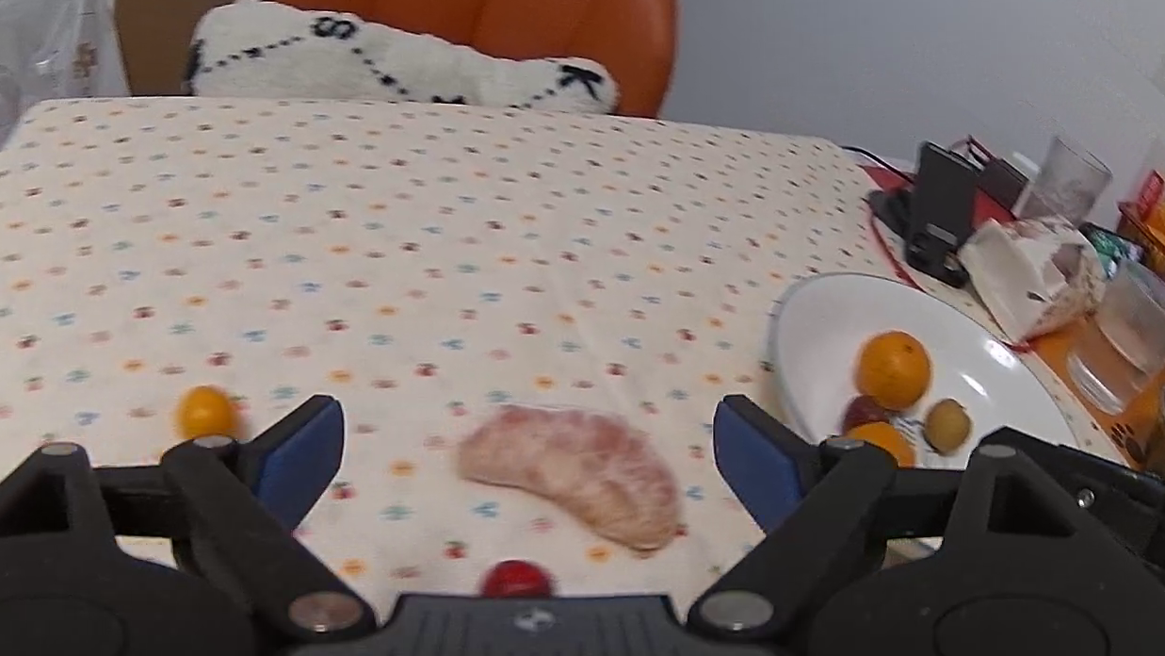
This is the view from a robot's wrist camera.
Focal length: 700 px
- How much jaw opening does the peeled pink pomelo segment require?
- About 41 millimetres.
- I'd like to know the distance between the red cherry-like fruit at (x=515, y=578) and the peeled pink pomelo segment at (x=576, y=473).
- About 59 millimetres.
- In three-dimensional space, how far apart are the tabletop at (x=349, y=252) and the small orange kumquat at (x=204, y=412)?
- About 139 millimetres.
